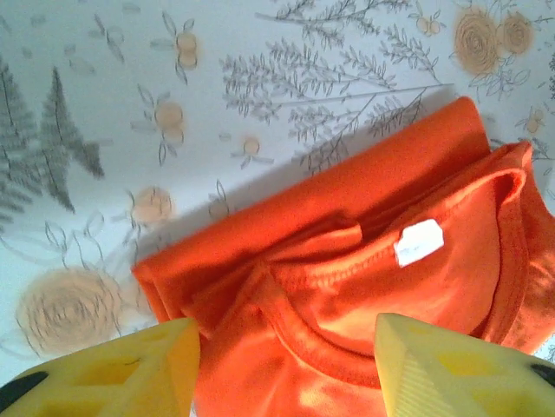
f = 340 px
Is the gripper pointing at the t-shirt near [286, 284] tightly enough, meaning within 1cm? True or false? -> false
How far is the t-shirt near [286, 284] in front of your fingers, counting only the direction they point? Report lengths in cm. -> 5.6cm
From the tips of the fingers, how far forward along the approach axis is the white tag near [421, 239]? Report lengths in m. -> 0.073m
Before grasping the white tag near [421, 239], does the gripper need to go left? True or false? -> false
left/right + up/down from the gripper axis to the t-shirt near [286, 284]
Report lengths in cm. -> right by 0.1cm and down by 2.8cm
